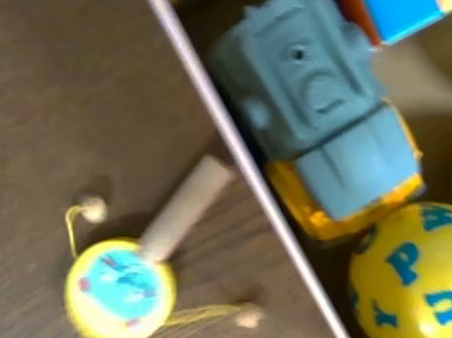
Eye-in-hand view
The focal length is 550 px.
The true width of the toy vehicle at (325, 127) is 4.7 cm.
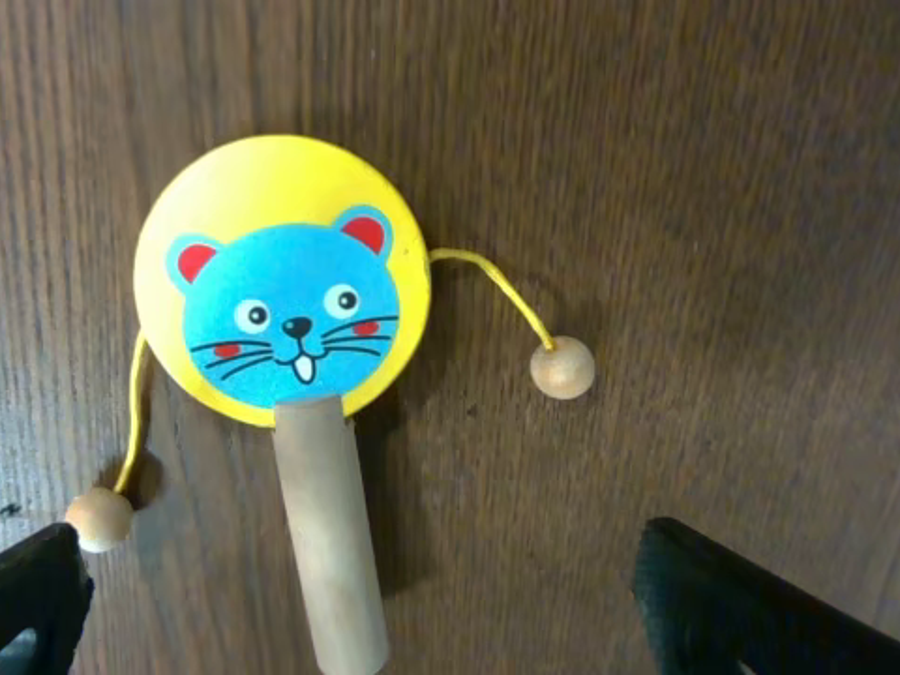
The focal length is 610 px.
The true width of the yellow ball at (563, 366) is 1.2 cm.
